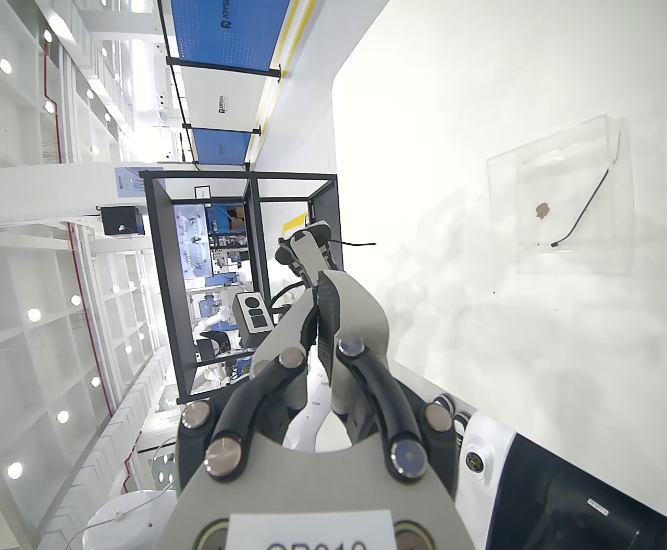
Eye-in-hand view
<question>The spot at x=77, y=140 is further than the spot at x=593, y=237 by how much? Answer in a sentence.</question>
<answer>The spot at x=77, y=140 sits 319.1cm further back.</answer>
<question>The spot at x=134, y=74 is how far from the camera? Tell me briefly.</question>
<answer>Roughly 393.5cm from the viewpoint.</answer>
<question>How far are the spot at x=312, y=330 and the spot at x=134, y=74 from each other? Tell me briefly.</question>
<answer>~598.7cm</answer>
<question>Compute the depth of the spot at x=373, y=78 in camera coordinates. Tell me briefly.</question>
<answer>Close to 44.8cm.</answer>
<question>Given 23cm, is the spot at x=312, y=330 nearer the camera than that? (Y/N)</question>
<answer>Y.</answer>
